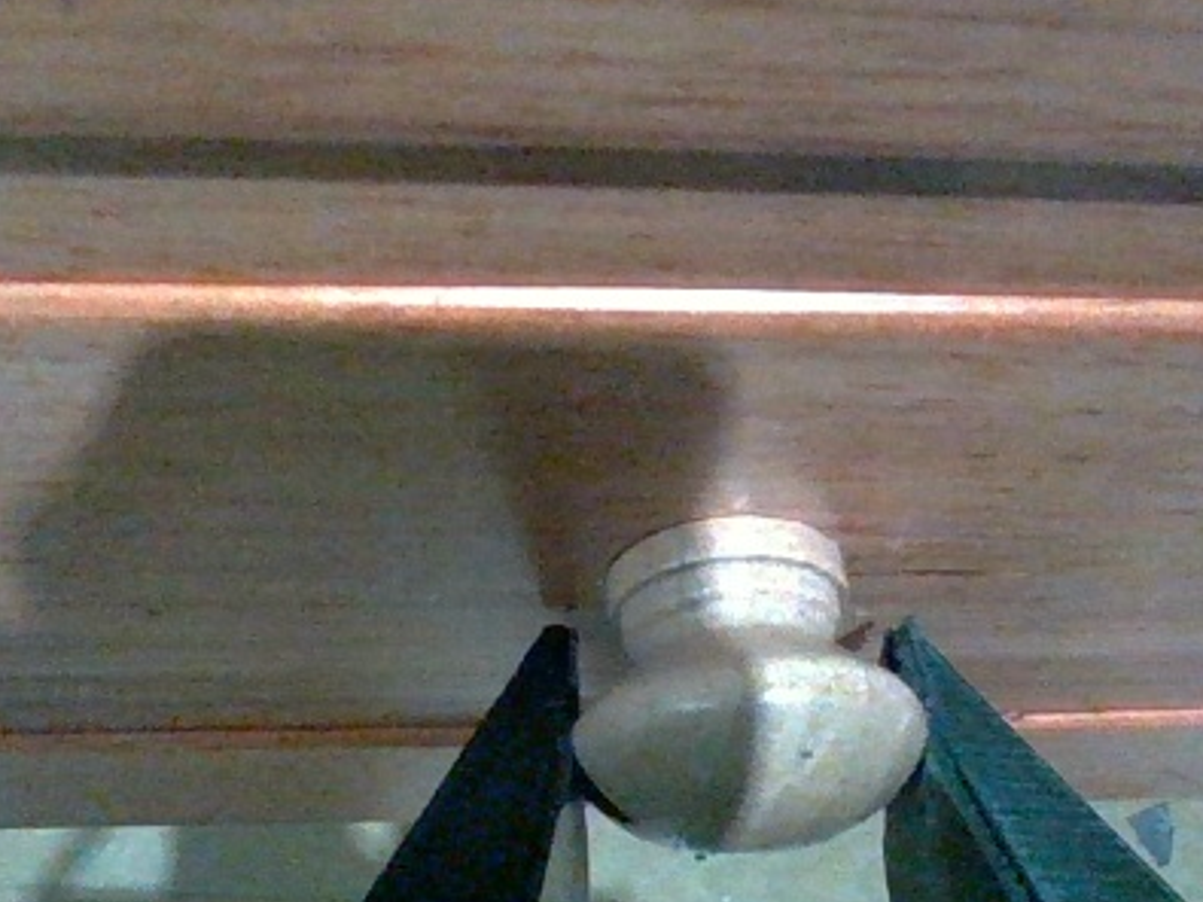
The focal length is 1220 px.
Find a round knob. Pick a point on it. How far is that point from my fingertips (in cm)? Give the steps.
Where the fingertips would meet: pixel (726, 667), depth: about 10.2 cm
Round knob: pixel (747, 735), depth: about 7.5 cm
Forward = object depth - fingertip depth = 7.5 - 10.2 = -2.7 cm
Right of the fingertips: about -0.1 cm
Down from the fingertips: about -0.1 cm
Total distance = sqrt(forward^2 + right^2 + down^2) = sqrt((-2.7)^2 + (-0.1)^2 + (-0.1)^2) = 2.7 cm
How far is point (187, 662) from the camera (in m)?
0.106
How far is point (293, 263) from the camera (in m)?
0.063
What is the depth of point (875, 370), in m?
0.071
